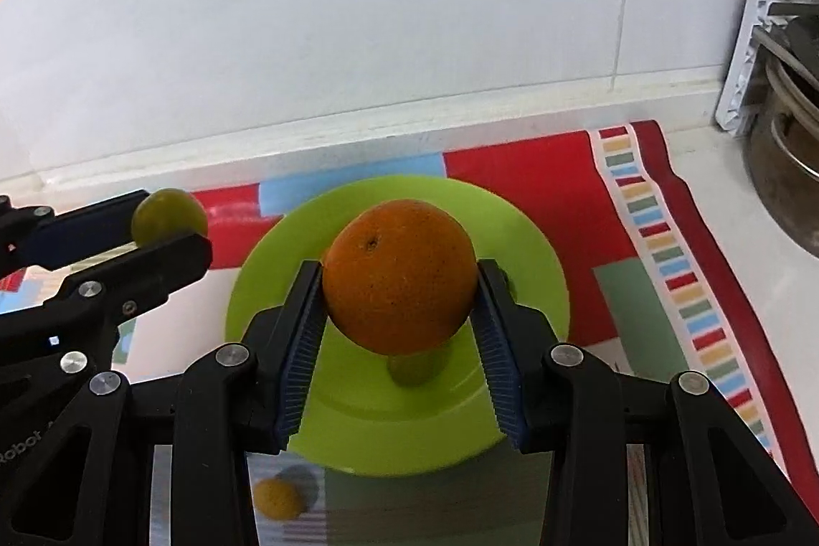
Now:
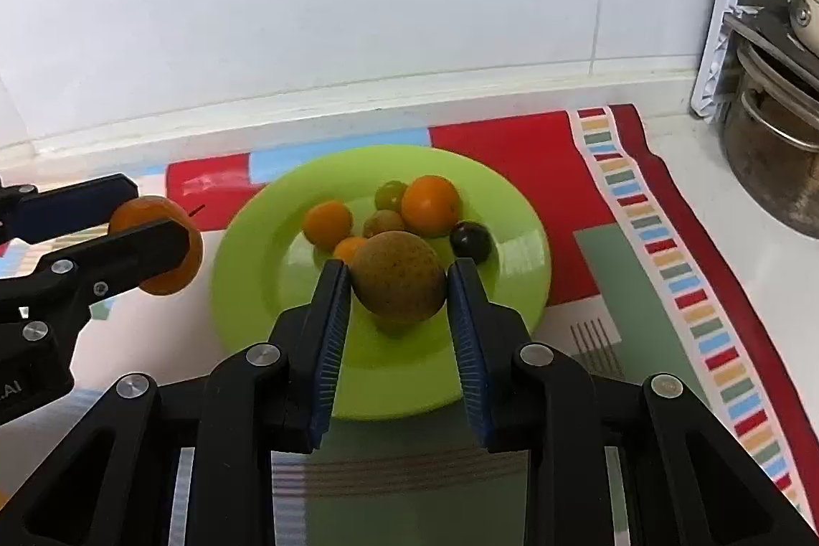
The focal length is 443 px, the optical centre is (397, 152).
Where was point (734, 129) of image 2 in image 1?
[759, 148]
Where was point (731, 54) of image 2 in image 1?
[759, 66]
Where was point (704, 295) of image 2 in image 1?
[722, 334]
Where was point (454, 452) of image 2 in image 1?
[470, 500]
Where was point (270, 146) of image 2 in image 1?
[279, 176]
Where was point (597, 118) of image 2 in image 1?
[618, 138]
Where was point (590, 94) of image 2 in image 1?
[611, 112]
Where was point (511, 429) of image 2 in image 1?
on the gripper
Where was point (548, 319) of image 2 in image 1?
hidden
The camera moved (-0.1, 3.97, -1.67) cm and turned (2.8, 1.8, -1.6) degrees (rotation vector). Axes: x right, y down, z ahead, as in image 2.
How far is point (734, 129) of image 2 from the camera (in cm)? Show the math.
Match in image 1: (759, 148)
Lens distortion: too large to triangulate
Depth: about 31.2 cm
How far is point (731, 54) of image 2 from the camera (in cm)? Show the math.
Match in image 1: (759, 66)
Lens distortion: too large to triangulate
Depth: about 32.0 cm
